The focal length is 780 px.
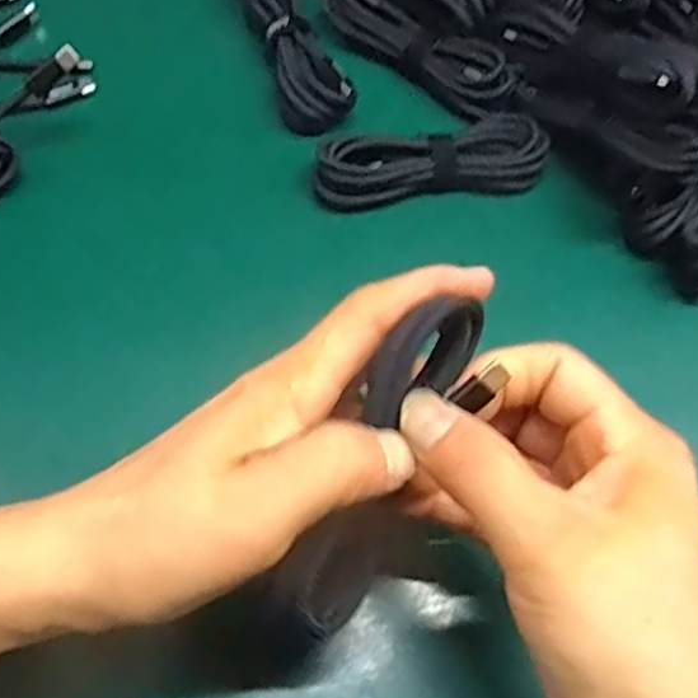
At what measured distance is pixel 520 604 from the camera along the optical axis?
198mm

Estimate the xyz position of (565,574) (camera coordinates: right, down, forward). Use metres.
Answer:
(0.052, 0.055, 0.192)

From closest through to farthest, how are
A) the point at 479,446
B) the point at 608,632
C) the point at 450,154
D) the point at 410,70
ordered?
the point at 608,632
the point at 479,446
the point at 450,154
the point at 410,70

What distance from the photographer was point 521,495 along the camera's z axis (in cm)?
20.0

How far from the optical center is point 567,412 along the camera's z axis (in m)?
0.23

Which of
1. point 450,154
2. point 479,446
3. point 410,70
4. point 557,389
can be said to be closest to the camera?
point 479,446

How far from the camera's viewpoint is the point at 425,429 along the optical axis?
21.7cm

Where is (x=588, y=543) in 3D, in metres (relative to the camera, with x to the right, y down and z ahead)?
(0.059, 0.048, 0.194)

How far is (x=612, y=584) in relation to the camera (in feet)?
0.62

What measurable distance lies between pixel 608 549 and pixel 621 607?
14mm

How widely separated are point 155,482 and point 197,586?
0.096 feet

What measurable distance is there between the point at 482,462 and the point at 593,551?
3.4 cm

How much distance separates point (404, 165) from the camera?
1.205ft

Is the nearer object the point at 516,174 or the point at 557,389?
the point at 557,389

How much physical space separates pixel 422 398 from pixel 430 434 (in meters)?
0.01

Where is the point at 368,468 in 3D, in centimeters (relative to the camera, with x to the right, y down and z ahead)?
(0.5, 3.1, 20.1)

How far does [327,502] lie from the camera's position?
19.8 centimetres

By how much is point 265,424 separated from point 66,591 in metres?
0.07

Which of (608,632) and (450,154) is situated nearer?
(608,632)

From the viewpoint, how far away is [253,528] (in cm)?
19.2

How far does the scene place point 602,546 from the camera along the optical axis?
19.4 centimetres

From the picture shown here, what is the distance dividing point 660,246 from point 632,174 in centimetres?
3.6

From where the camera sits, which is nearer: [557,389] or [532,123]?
[557,389]
